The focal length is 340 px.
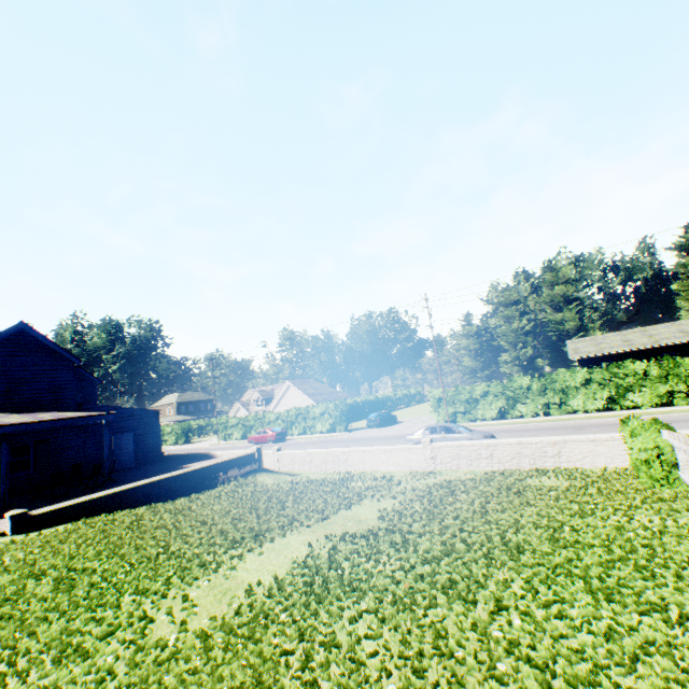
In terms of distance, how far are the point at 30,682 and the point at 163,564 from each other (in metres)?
2.91

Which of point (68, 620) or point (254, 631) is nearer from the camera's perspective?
point (254, 631)

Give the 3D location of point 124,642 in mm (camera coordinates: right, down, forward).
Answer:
(-2826, 3821, 4422)

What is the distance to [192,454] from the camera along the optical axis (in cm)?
2228

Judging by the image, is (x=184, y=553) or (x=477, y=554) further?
(x=184, y=553)

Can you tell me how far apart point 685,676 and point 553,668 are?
1086 millimetres

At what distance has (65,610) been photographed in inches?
213

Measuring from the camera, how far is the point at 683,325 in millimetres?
36250

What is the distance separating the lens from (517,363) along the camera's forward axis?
254 feet

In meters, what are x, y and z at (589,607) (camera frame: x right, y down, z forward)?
(2.98, 3.20, 4.19)

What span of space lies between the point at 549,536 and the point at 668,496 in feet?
13.2

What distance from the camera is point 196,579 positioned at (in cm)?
596

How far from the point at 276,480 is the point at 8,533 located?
32.4ft

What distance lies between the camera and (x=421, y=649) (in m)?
3.73

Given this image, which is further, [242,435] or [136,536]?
[242,435]

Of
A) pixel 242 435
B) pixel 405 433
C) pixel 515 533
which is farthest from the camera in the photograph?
pixel 242 435

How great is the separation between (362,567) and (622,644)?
3398 millimetres

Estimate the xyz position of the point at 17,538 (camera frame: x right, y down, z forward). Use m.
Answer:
(-9.77, 5.81, 10.30)

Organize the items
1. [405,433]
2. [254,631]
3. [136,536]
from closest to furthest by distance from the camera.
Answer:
[254,631]
[136,536]
[405,433]

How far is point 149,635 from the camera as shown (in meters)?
4.41

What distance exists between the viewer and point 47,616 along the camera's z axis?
5285 mm

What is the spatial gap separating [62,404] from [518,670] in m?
25.2

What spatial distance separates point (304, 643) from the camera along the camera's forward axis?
4.07 metres
